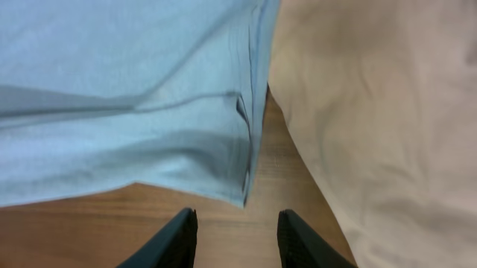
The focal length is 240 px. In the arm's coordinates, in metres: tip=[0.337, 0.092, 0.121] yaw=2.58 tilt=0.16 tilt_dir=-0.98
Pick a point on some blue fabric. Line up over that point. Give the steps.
Blue fabric: pixel (133, 75)
Where the gripper would land: (259, 120)
Offset right in the picture ≈ -0.117 m
Offset up in the picture ≈ 0.037 m
Picture right, in the arm's axes = (cos(yaw), sin(yaw)) = (cos(2.58), sin(2.58)) = (-0.846, 0.533)
Picture up, in the arm's axes = (-sin(yaw), cos(yaw)) = (-0.533, -0.846)
Move = offset right × picture right + offset up × picture up = -0.117 × (-0.846, 0.533) + 0.037 × (-0.533, -0.846) = (0.079, -0.094) m
New position = tip + move = (0.337, 0.092) + (0.079, -0.094) = (0.416, -0.002) m
Distance to move = √(0.079² + (-0.094)²) = 0.123 m
Lined up to begin with (within 0.02 m)? 0.123 ≥ 0.02, so no
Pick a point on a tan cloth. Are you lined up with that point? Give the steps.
Tan cloth: pixel (373, 69)
Where the gripper would land: (259, 120)
Offset right in the picture ≈ 0.086 m
Offset up in the picture ≈ 0.047 m
Picture right, in the arm's axes = (cos(yaw), sin(yaw)) = (cos(2.58), sin(2.58)) = (-0.846, 0.533)
Picture up, in the arm's axes = (-sin(yaw), cos(yaw)) = (-0.533, -0.846)
Move = offset right × picture right + offset up × picture up = 0.086 × (-0.846, 0.533) + 0.047 × (-0.533, -0.846) = (-0.098, 0.006) m
New position = tip + move = (0.337, 0.092) + (-0.098, 0.006) = (0.239, 0.098) m
Distance to move = √((-0.098)² + 0.006²) = 0.098 m
Lined up (within 0.02 m)? 0.098 ≥ 0.02, so no
